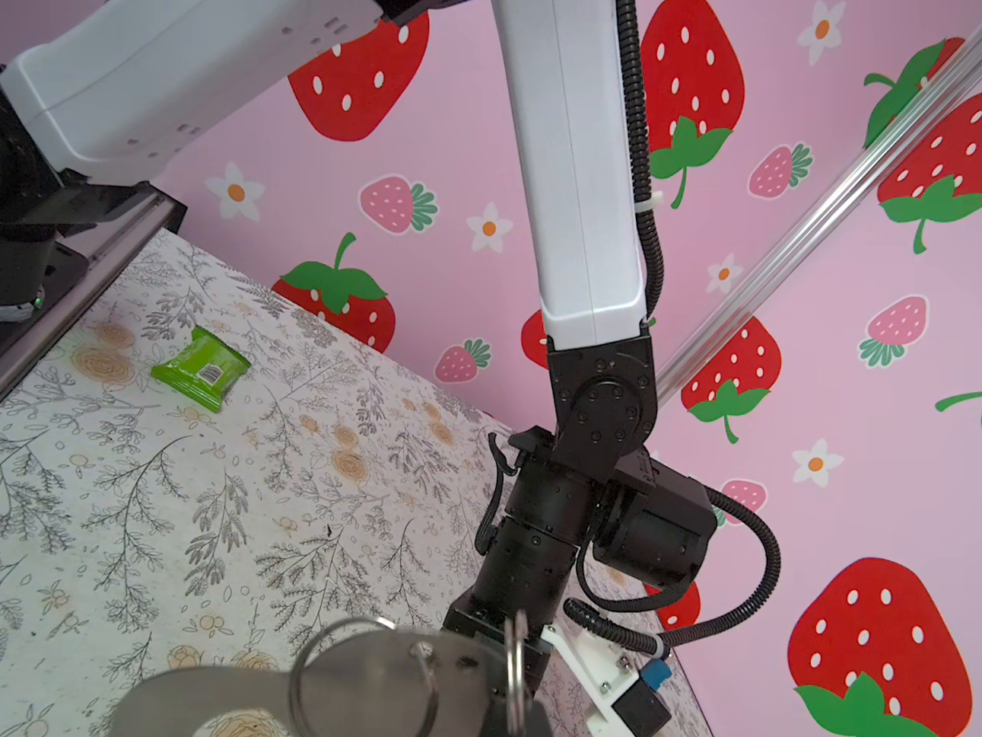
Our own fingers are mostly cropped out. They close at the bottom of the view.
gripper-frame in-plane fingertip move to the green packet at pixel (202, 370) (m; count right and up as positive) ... -0.260, -0.056
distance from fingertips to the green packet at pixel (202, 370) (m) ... 0.442
